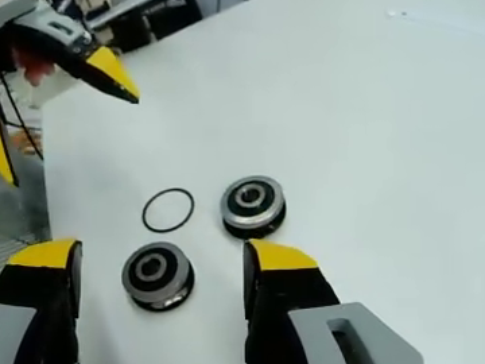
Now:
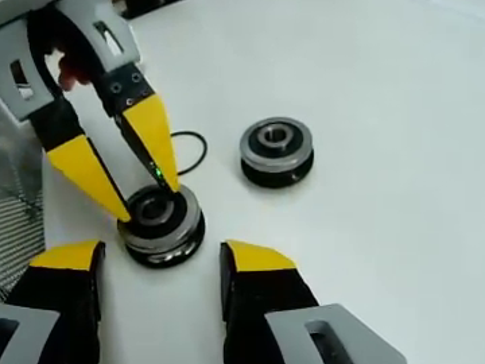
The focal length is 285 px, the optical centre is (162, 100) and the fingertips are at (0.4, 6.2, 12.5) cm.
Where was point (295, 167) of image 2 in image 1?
[270, 221]
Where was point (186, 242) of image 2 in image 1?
[180, 290]
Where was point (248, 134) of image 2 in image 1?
[227, 194]
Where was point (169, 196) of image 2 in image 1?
[161, 254]
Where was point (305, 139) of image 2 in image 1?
[276, 195]
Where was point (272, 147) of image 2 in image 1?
[248, 207]
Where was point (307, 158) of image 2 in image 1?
[280, 210]
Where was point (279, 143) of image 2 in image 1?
[254, 203]
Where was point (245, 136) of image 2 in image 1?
[225, 197]
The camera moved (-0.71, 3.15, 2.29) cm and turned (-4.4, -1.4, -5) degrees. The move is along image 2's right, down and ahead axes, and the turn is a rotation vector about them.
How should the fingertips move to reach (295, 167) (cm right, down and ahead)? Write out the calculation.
Same point in image 1: (270, 221)
Lens distortion: too large to triangulate
Depth ≈ 13.2 cm
Right of the camera ≈ 6.8 cm
Down from the camera ≈ 3.5 cm
Offset = (right, down, depth) - fingertips = (6.8, 3.5, 13.2) - (0.4, 6.2, 12.5) = (6.4, -2.7, 0.7) cm
Would the fingertips close on that exact spot? no
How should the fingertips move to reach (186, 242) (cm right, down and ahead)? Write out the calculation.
Same point in image 1: (180, 290)
Lens distortion: too large to triangulate
Depth ≈ 11.8 cm
Right of the camera ≈ 1.1 cm
Down from the camera ≈ 6.5 cm
Offset = (right, down, depth) - fingertips = (1.1, 6.5, 11.8) - (0.4, 6.2, 12.5) = (0.7, 0.3, -0.7) cm
Would the fingertips close on that exact spot? yes
